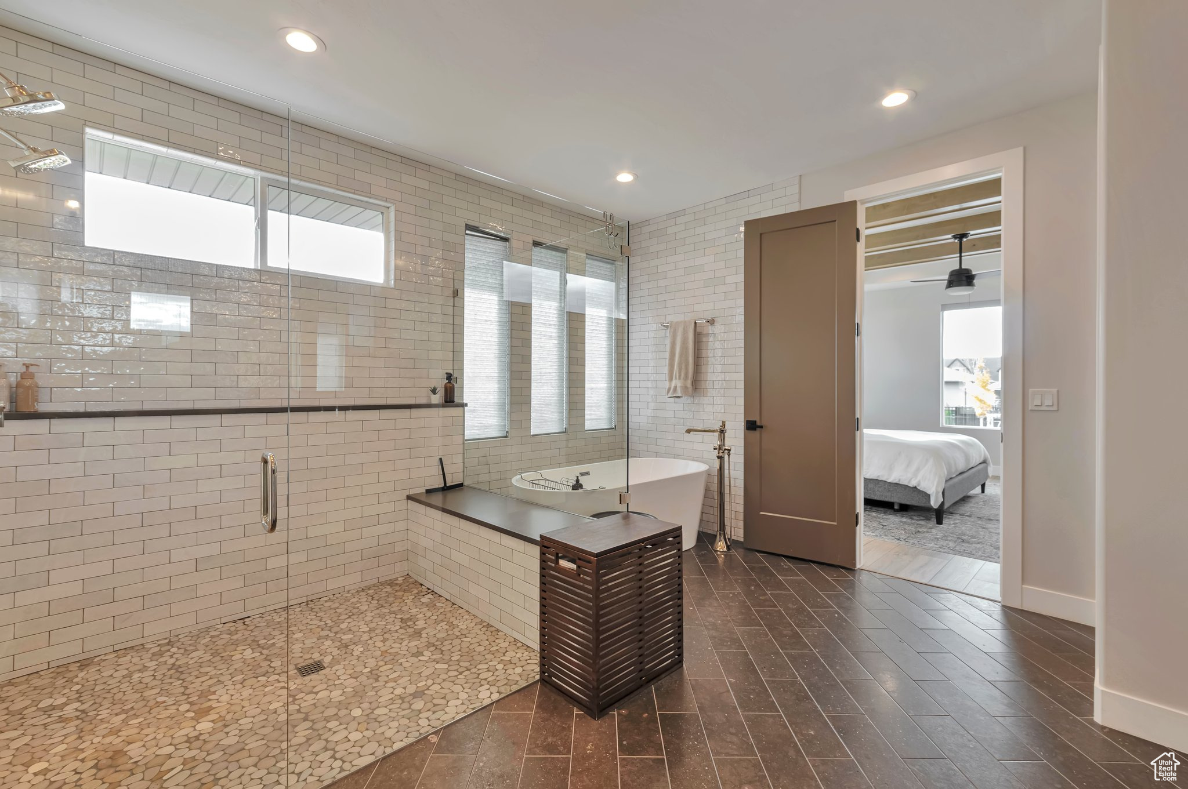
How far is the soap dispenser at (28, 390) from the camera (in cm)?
152.9
